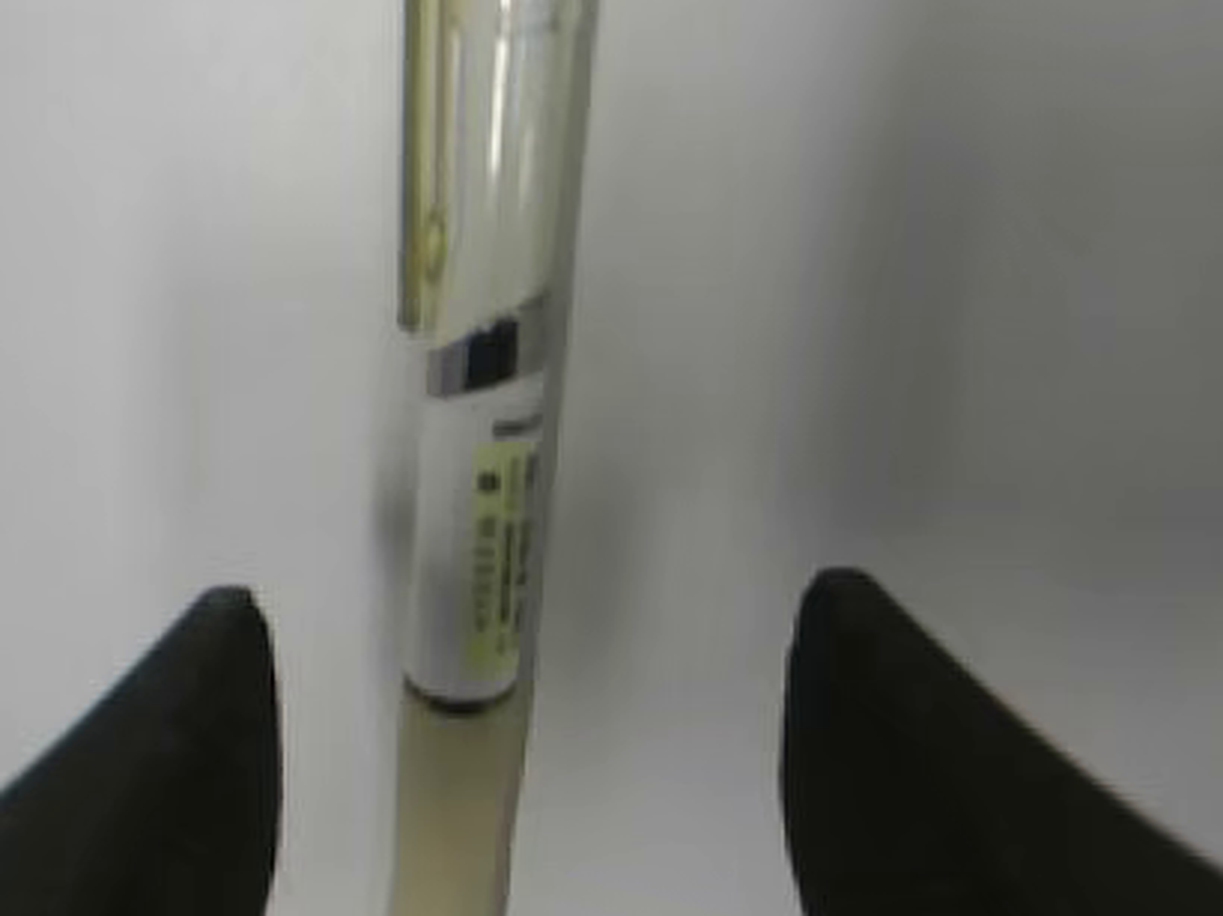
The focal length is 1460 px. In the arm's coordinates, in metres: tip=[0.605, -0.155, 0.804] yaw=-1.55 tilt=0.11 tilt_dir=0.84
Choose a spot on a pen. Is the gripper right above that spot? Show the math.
Pen: pixel (478, 520)
Where the gripper would land: (548, 581)
Error right in the image ≈ -0.006 m
Error up in the image ≈ 0.006 m
Image right, in the arm's axes = (cos(yaw), sin(yaw)) = (cos(-1.55), sin(-1.55)) = (0.021, -1.000)
Image up, in the arm's axes = (-sin(yaw), cos(yaw)) = (1.000, 0.021)
Move = error right × image right + error up × image up = -0.006 × (0.021, -1.000) + 0.006 × (1.000, 0.021) = (0.006, 0.006) m
Goal = tip + move = (0.605, -0.155) + (0.006, 0.006) = (0.611, -0.149) m
Length of the move = √(0.006² + 0.006²) = 0.008 m
Lined up (within 0.02 m)? 0.008 < 0.02, so yes
